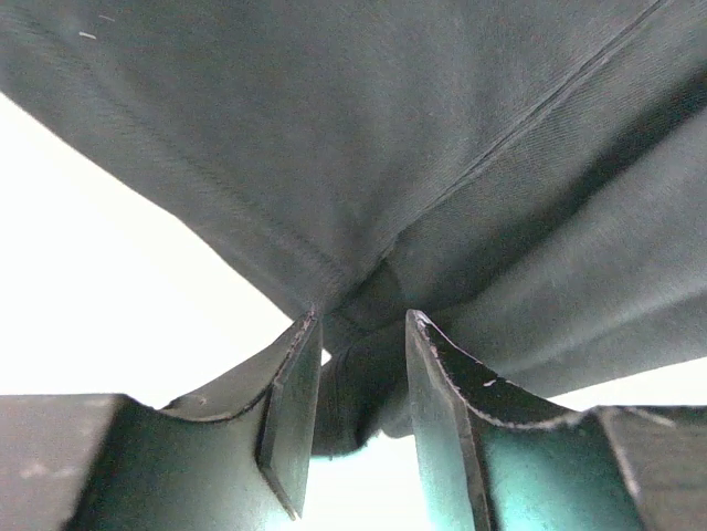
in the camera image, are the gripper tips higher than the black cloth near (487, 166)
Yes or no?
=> No.
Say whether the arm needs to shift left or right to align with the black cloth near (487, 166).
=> In the photo, the black cloth near (487, 166) is found to the right of the gripper.
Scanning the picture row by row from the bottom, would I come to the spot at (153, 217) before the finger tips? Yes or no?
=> No.
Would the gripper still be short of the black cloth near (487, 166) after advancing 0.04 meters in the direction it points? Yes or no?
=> no
